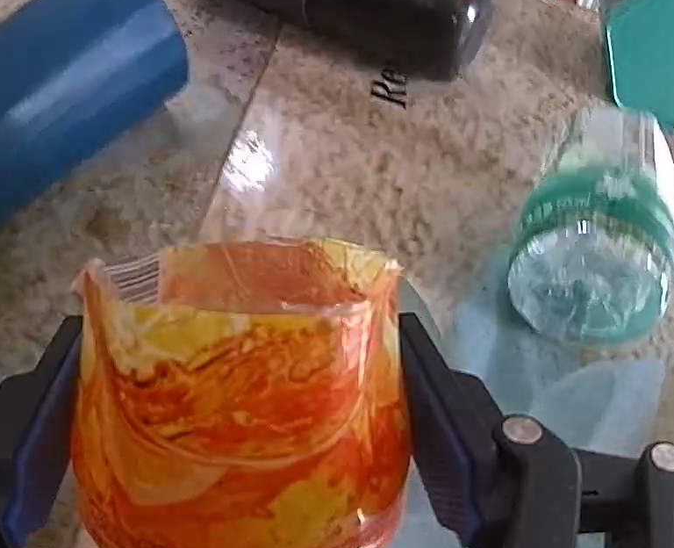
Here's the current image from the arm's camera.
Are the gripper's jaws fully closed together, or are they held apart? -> Held apart
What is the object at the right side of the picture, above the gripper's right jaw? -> A clear plastic bottle with a green label
What is the distance between the camera and point x=38, y=479, in cm? Just the number. -> 7.0
Estimate the camera's range to the orange plastic cup located at x=243, y=449. Answer in cm. Just the number. -> 7.2
If I'm looking through this camera, how far away is point x=259, y=462, in cm? Just the number. -> 7.3
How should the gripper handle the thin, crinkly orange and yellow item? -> Hold it gently from both sides, because squeezing hard could crush its thin walls.
